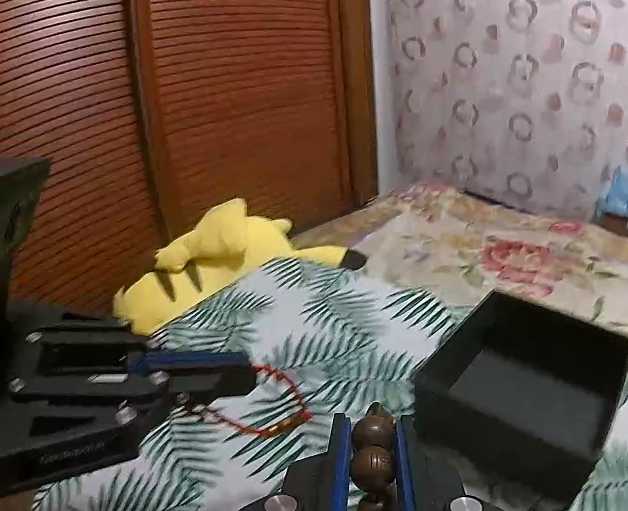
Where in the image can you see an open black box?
(506, 444)

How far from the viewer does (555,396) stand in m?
0.262

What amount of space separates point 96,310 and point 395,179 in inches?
77.63

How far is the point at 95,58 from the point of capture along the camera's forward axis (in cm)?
78.8

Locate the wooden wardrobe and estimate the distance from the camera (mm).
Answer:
[112, 83], 841 mm

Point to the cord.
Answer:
(280, 412)

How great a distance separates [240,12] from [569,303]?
1.168 metres

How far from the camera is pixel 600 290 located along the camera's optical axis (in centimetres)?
86.5

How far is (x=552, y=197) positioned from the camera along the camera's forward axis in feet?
5.982

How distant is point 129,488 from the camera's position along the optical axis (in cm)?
25.0

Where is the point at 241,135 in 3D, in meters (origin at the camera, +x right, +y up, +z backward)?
(-0.212, 0.347, -1.119)

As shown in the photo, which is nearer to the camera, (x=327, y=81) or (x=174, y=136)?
(x=174, y=136)

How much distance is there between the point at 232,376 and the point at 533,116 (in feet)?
6.798

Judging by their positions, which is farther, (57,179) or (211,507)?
(57,179)

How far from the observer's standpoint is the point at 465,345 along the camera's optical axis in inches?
11.44

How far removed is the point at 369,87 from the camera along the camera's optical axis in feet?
7.407

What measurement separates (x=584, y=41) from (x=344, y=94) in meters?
1.216

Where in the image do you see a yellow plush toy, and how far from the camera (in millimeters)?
[217, 254], 778 millimeters

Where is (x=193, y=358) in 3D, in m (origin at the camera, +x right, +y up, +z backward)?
(-0.056, -0.045, -0.177)

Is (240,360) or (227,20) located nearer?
(240,360)

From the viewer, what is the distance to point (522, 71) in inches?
66.48
